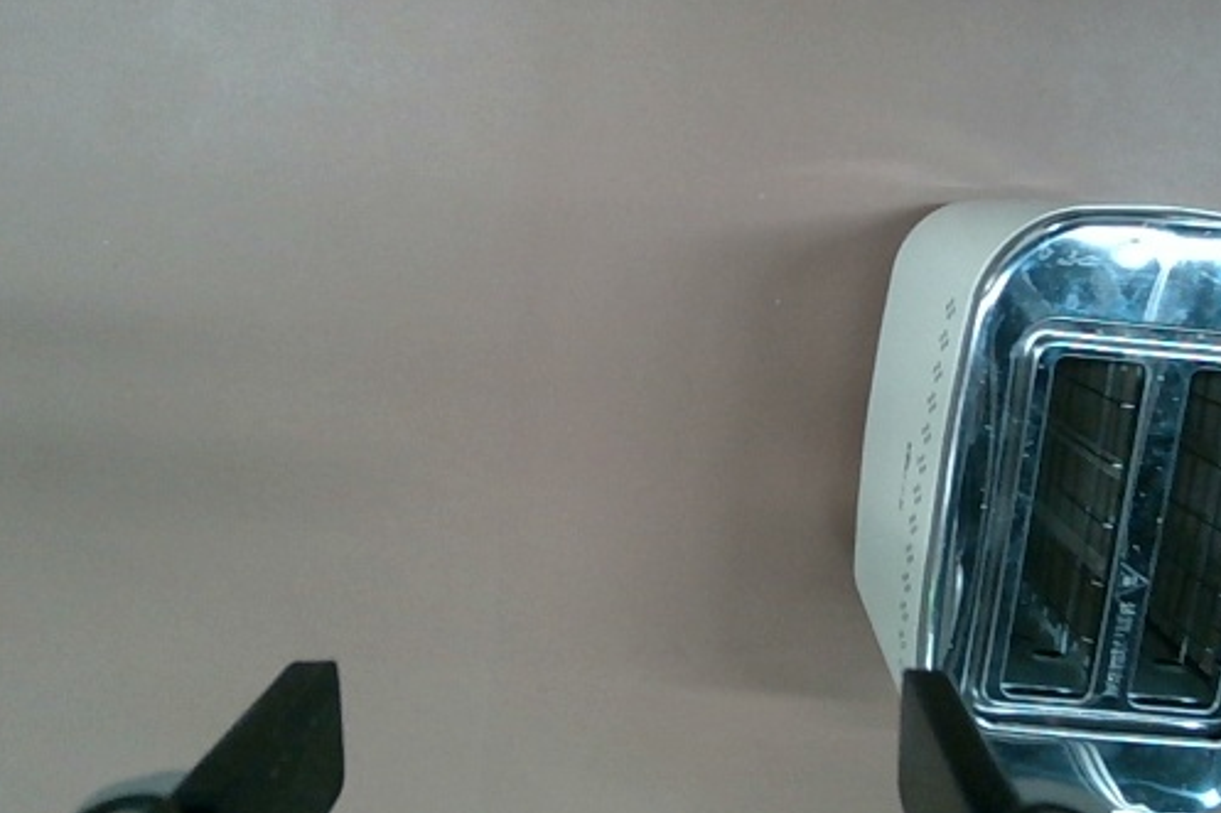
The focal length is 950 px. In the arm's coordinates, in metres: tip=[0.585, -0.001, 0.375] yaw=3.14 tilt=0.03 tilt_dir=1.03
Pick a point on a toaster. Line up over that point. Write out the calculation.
Toaster: at (1153, 514)
Spot straight below the gripper: (676, 355)
Gap right in the image ~ 0.187 m
Gap up in the image ~ -0.036 m
Image right, in the arm's axes = (cos(yaw), sin(yaw)) = (cos(3.14), sin(3.14)) = (-1.000, 0.002)
Image up, in the arm's axes = (-sin(yaw), cos(yaw)) = (-0.002, -1.000)
Move = gap right * image right + gap up * image up = 0.187 * (-1.000, 0.002) + (-0.036) * (-0.002, -1.000) = (-0.187, 0.036) m
New position = tip + move = (0.585, -0.001) + (-0.187, 0.036) = (0.398, 0.035) m
Length of the move = sqrt((-0.187)**2 + 0.036**2) = 0.190 m
Already lined up (within 0.02 m)? 0.190 >= 0.02, so no
